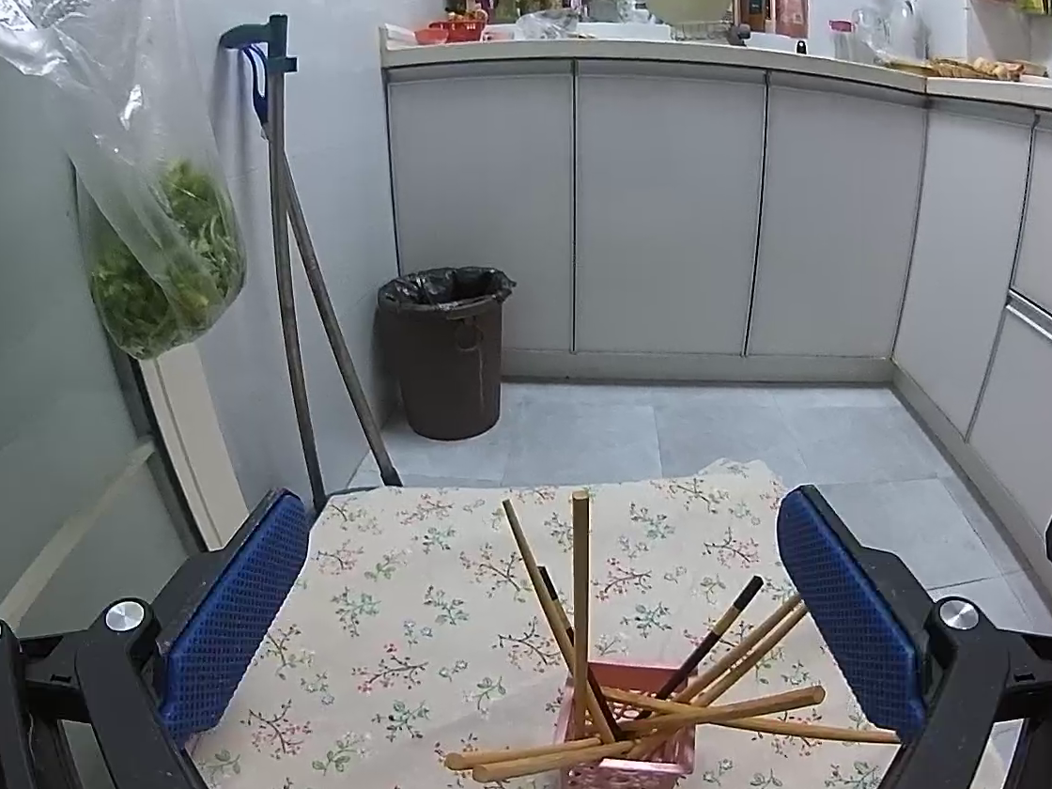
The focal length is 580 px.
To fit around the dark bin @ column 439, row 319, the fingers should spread 9 in.
